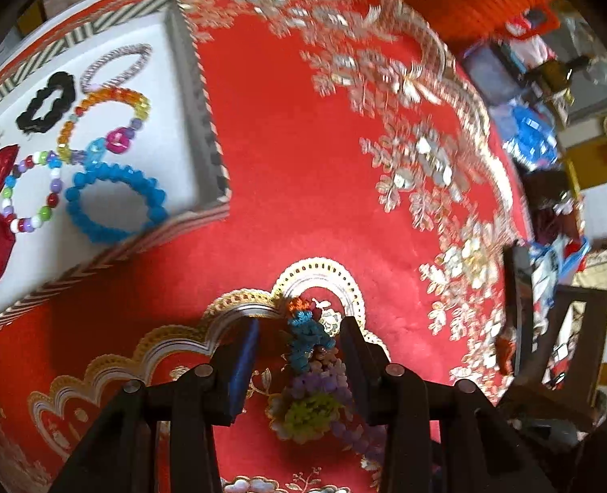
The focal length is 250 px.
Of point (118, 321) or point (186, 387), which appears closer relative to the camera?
point (186, 387)

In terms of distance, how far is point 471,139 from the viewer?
0.229m

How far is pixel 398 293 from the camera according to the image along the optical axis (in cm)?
16.0

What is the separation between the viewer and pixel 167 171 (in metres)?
0.122

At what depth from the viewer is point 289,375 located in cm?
12.9

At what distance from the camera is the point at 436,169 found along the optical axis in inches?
7.65

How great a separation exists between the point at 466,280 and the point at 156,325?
0.240m

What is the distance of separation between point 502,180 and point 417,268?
0.211 m

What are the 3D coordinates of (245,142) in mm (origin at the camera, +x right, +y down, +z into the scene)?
(-36, -66, 142)

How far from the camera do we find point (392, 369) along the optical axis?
0.244 feet

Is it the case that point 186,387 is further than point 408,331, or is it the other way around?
point 408,331

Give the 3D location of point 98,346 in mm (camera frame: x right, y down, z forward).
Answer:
(-118, 55, 96)

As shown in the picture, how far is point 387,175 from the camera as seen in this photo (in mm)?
173

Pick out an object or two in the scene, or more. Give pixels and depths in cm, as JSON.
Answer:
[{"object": "striped tray", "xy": [204, 109], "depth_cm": 10.4}]

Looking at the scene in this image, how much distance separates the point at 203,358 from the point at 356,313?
9.5 centimetres

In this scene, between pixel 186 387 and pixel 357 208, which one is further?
pixel 357 208

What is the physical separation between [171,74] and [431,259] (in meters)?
0.243

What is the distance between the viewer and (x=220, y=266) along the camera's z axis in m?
0.127
